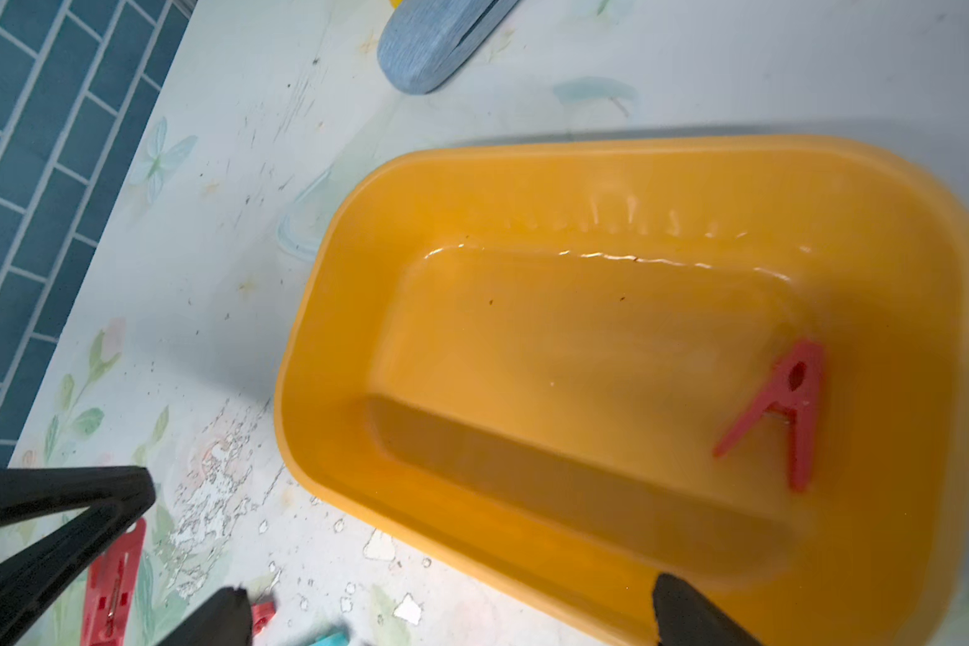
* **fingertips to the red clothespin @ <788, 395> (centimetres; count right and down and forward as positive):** +13.9, -0.1, +8.3
